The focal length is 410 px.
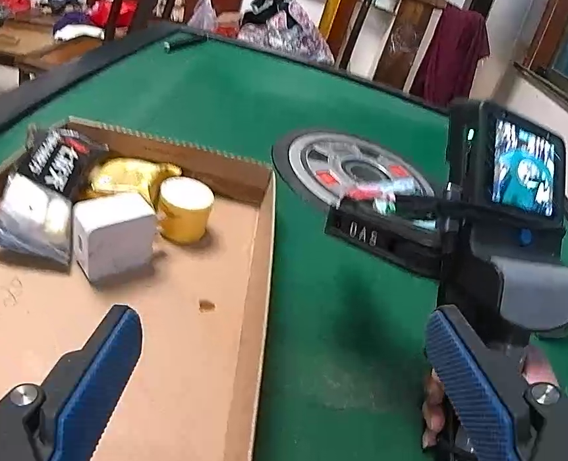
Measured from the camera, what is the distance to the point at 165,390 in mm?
203

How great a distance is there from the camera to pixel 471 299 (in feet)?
0.570

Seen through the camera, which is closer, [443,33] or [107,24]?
[107,24]

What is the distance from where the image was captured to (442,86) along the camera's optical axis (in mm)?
1310

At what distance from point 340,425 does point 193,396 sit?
9.0 centimetres

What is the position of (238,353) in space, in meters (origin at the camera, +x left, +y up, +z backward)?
(0.027, -0.075, -0.237)

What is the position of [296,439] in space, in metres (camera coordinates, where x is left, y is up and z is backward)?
(-0.007, -0.120, -0.211)

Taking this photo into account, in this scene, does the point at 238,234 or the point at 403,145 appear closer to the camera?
the point at 238,234

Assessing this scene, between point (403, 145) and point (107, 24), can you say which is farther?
point (107, 24)

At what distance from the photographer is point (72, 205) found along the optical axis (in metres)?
0.248

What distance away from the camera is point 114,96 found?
0.468m

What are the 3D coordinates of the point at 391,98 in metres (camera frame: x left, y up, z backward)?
(-0.223, 0.271, -0.786)

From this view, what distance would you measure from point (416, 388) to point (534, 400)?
20.3 cm

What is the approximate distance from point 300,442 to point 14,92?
0.488 m

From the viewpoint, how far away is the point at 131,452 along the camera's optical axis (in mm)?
168

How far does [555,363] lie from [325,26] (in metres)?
2.268

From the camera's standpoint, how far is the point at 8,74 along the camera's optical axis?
1948 millimetres

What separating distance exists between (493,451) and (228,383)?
0.564 ft

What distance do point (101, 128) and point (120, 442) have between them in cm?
26.4

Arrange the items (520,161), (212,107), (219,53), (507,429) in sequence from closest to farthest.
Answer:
(507,429) → (520,161) → (212,107) → (219,53)

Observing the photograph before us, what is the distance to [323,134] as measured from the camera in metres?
0.540

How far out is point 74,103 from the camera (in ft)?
1.404

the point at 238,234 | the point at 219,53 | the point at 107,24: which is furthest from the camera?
the point at 107,24
